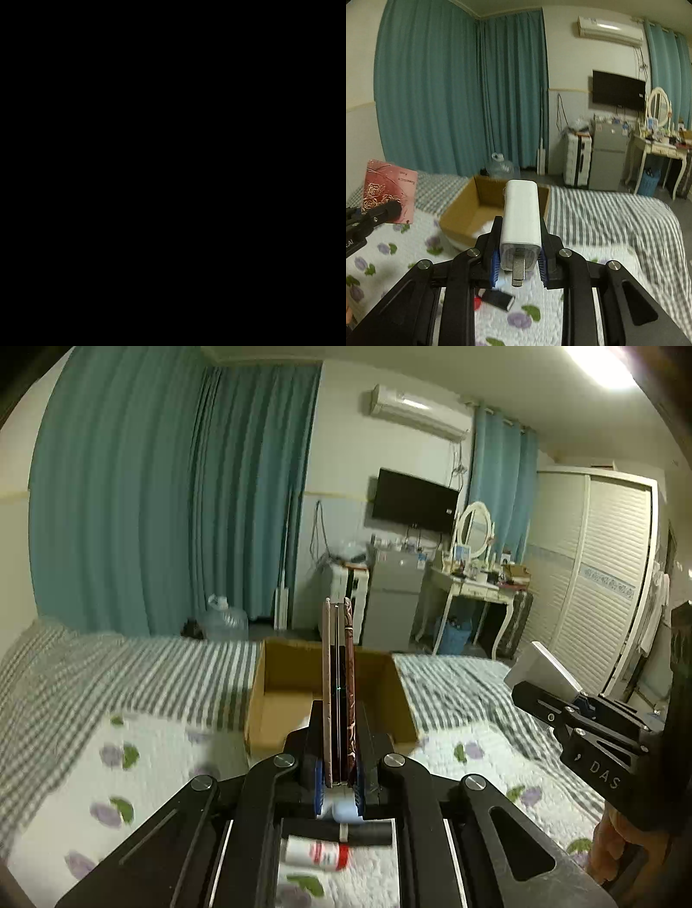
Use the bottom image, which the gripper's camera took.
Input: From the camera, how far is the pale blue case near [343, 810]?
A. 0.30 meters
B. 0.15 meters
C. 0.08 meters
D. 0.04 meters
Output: A
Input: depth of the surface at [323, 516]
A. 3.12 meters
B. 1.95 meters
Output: B
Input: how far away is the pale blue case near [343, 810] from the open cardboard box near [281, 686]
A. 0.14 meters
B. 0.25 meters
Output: B
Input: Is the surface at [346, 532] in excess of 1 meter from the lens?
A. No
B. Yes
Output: B
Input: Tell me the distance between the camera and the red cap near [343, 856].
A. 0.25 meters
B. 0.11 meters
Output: A
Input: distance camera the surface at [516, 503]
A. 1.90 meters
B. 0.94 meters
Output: A
